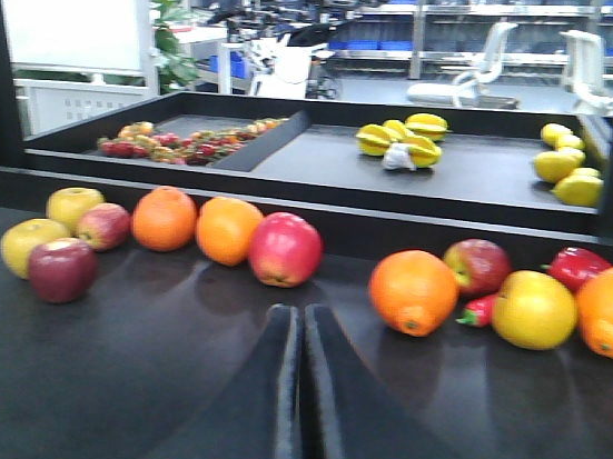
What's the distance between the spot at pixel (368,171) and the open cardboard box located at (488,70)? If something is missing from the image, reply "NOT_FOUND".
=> NOT_FOUND
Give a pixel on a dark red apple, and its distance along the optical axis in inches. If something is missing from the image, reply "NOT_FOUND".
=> (62,269), 25.4 inches
